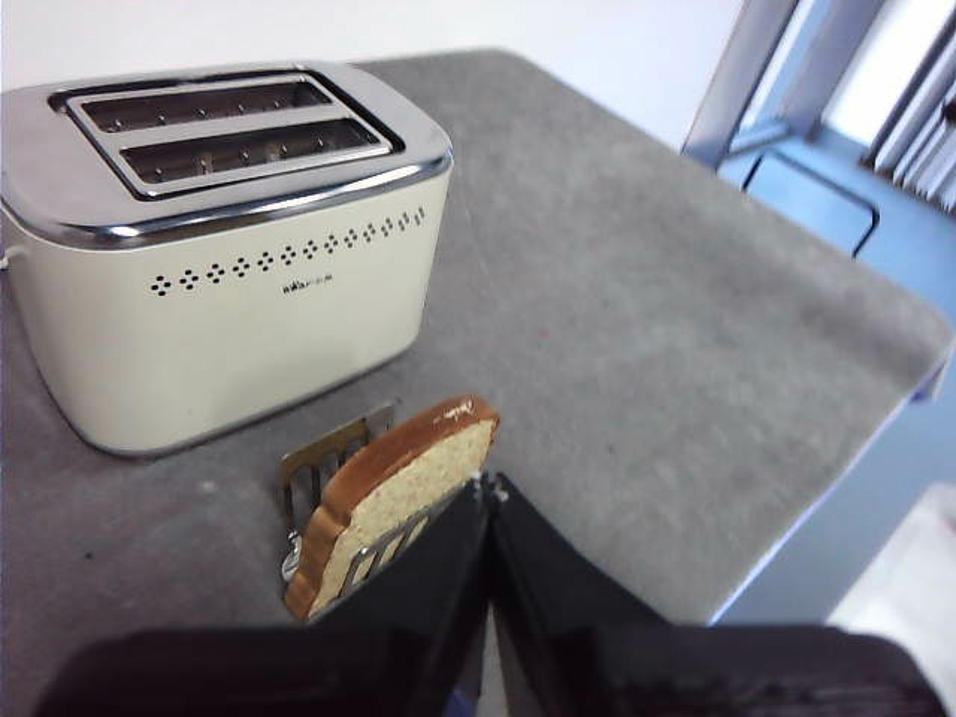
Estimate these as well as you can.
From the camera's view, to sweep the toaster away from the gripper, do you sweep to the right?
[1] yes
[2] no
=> [2] no
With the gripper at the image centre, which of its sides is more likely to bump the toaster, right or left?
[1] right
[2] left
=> [2] left
